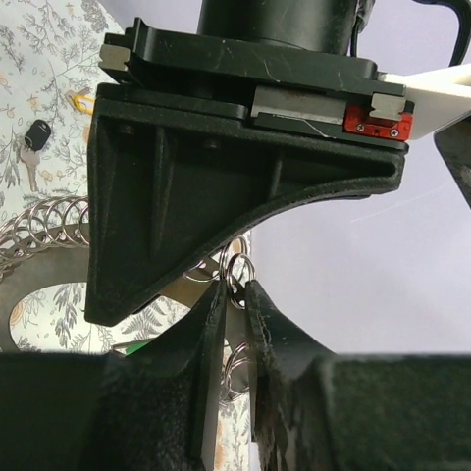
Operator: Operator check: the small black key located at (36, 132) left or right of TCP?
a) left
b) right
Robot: a) left
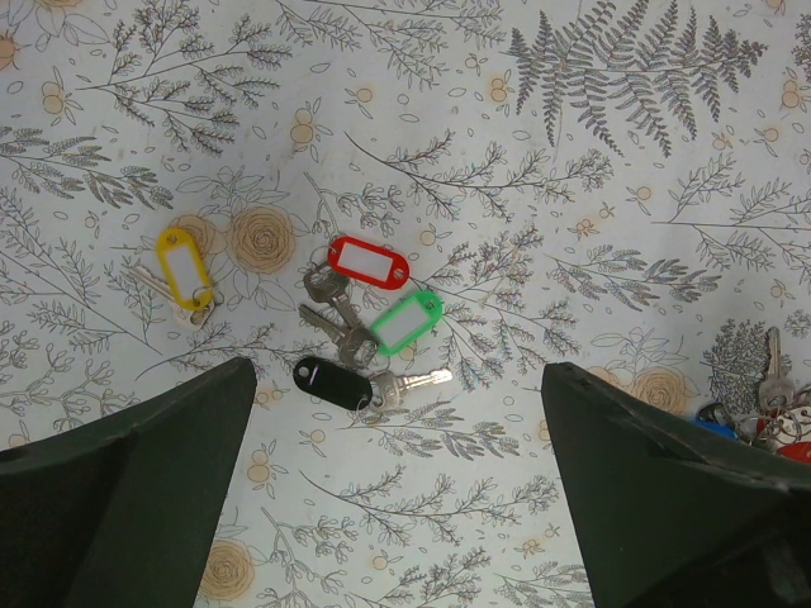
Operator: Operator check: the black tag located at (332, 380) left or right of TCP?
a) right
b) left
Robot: b) left
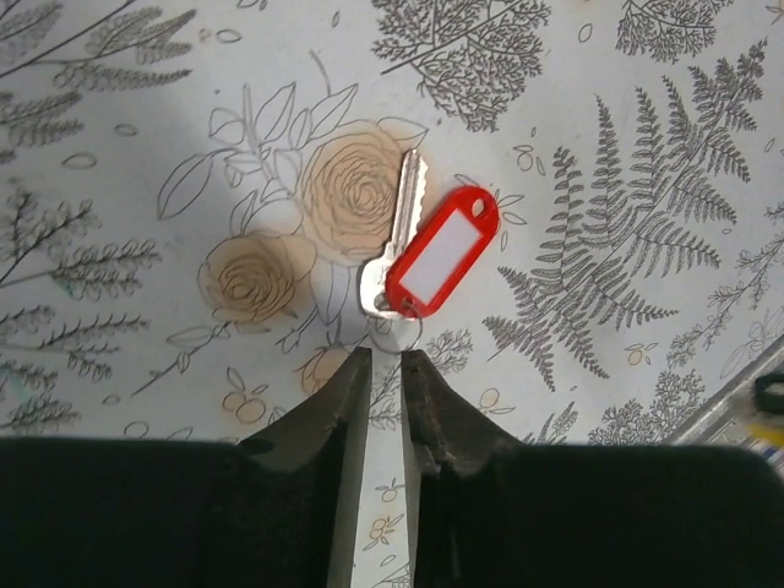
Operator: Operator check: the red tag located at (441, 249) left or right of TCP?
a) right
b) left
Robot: a) right
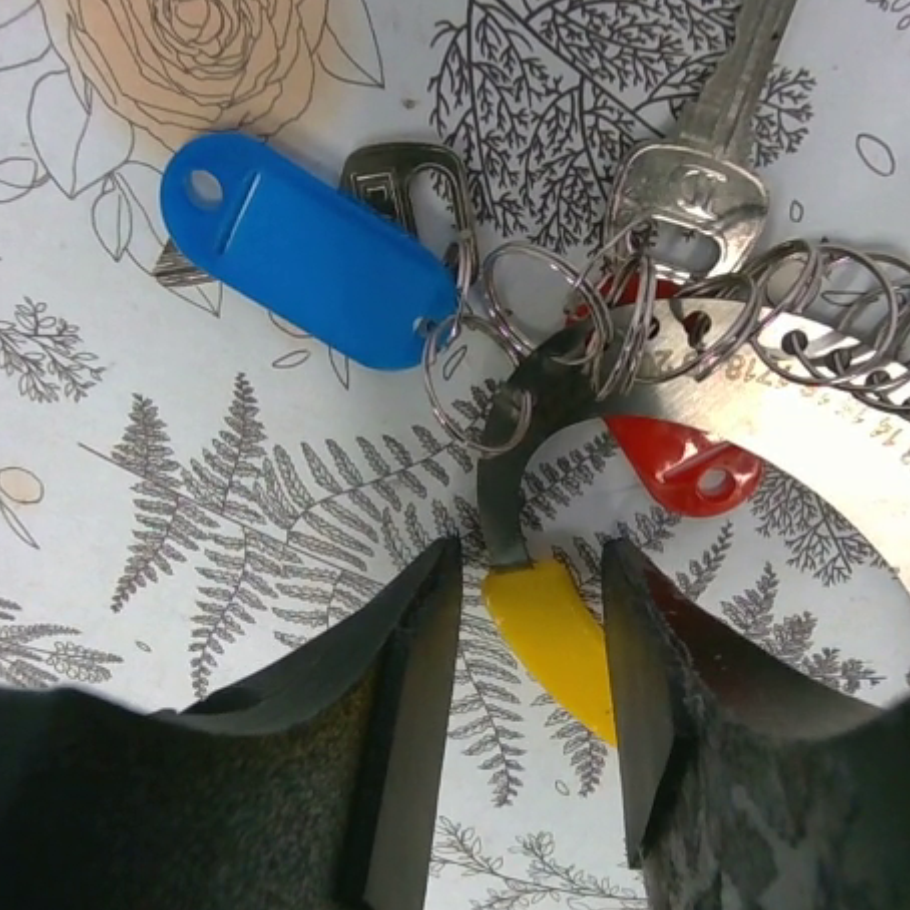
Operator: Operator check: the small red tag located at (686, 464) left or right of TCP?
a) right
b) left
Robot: a) right
